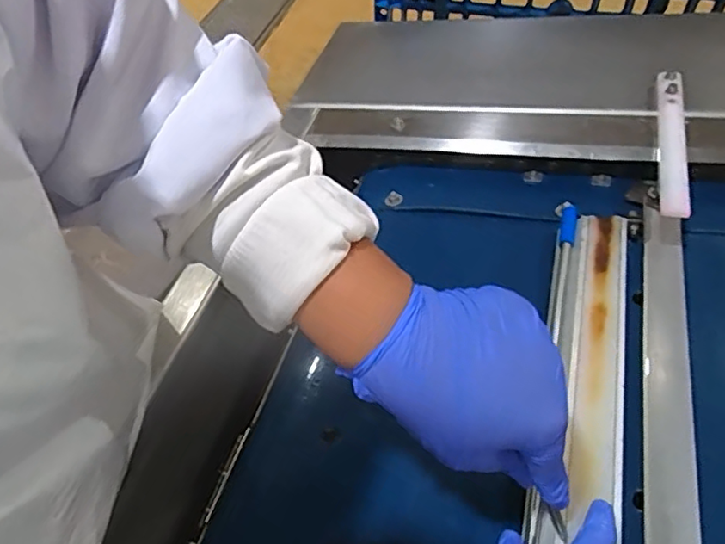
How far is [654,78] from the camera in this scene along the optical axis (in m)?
0.596

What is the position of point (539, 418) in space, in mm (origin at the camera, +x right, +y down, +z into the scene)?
(80, 66, 268)

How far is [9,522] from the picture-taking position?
22.0 cm

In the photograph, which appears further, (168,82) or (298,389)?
(298,389)

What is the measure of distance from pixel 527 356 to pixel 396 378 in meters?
0.063

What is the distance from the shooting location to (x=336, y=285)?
26.9cm

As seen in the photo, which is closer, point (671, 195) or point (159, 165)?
point (159, 165)

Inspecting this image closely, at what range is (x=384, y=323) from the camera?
0.275m

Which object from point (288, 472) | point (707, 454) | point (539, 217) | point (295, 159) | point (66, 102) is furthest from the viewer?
point (539, 217)

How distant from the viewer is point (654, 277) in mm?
480

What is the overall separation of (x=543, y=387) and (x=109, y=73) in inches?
9.14

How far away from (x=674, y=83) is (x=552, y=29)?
237 millimetres

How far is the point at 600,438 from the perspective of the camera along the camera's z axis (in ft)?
1.244

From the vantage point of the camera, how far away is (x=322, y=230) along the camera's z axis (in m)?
0.262

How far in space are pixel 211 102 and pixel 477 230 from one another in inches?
13.65

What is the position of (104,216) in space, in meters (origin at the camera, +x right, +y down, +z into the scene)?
(-0.124, -0.027, 0.290)

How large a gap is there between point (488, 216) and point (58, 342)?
413mm

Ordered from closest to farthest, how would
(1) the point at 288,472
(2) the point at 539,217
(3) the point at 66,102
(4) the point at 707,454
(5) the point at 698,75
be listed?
(3) the point at 66,102
(4) the point at 707,454
(1) the point at 288,472
(2) the point at 539,217
(5) the point at 698,75

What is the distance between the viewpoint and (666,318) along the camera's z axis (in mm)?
452

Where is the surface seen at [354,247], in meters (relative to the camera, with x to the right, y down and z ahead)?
(-0.004, -0.011, 0.273)

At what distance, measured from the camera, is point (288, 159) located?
28.2 cm

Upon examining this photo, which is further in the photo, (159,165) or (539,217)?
(539,217)

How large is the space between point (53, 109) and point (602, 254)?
0.396 metres
